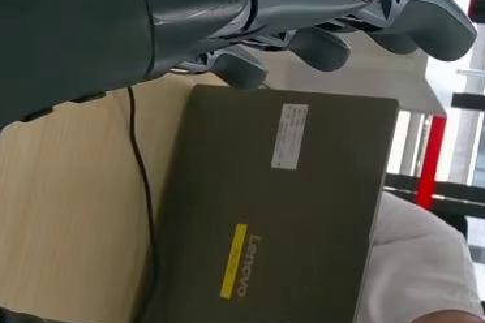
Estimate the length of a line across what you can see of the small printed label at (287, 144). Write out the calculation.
Real size ~ 5.3 cm
Endpoints: (283, 168), (295, 104)
Apparent size = sqrt((295 - 283)**2 + (168 - 104)**2) = 65 px
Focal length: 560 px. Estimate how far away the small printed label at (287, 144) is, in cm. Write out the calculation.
Distance from the camera = focal length * real size / apparent size = 560 * 5.3 / 65 = 45.7 cm
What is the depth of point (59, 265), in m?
0.384
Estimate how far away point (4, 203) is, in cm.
33.6
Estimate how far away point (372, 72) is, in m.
0.540
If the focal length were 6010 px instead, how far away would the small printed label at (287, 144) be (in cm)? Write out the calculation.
Distance from the camera = focal length * real size / apparent size = 6010 * 5.3 / 65 = 490.0 cm
